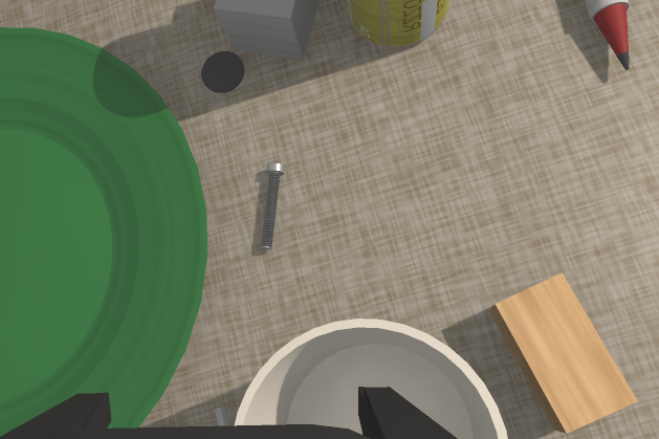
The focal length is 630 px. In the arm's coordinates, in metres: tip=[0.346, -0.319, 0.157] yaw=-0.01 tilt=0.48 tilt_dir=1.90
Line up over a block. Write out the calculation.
Block: pixel (562, 355)
Where the gripper would land: (303, 396)
Error right in the picture ≈ 0.113 m
Error up in the picture ≈ 0.014 m
Picture right, in the arm's axes = (cos(yaw), sin(yaw)) = (cos(-0.01), sin(-0.01)) = (1.000, -0.010)
Picture up, in the arm's axes = (-sin(yaw), cos(yaw)) = (0.010, 1.000)
Move = error right × picture right + error up × picture up = 0.113 × (1.000, -0.010) + 0.014 × (0.010, 1.000) = (0.113, 0.013) m
New position = tip + move = (0.346, -0.319) + (0.113, 0.013) = (0.459, -0.306) m
Distance to move = √(0.113² + 0.013²) = 0.114 m
Already lined up (within 0.02 m)? 0.114 ≥ 0.02, so no
